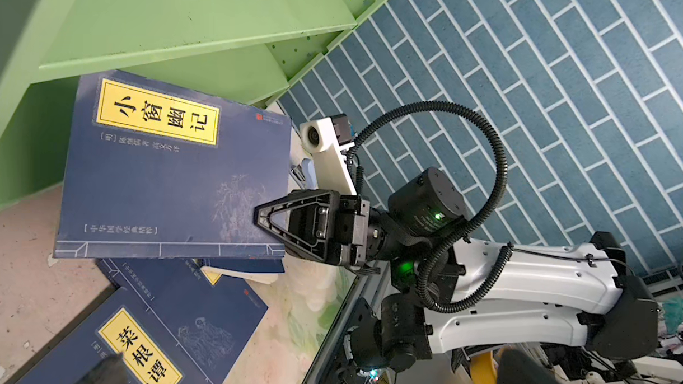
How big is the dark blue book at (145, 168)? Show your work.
Actual size ≈ 17.5 cm
Opposite edges: (66, 162), (287, 179)
Size in the image = sqrt((287 - 66)^2 + (179 - 162)^2) = 222 px
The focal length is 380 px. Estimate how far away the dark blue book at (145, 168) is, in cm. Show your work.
Depth = focal length * actual size / size in the image = 380 * 17.5 / 222 = 30.0 cm
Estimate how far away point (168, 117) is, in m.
0.292
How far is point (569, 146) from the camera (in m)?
0.692
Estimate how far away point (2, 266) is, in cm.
34.2
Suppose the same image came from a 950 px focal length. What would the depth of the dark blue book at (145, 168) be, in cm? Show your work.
Depth = focal length * actual size / size in the image = 950 * 17.5 / 222 = 74.9 cm
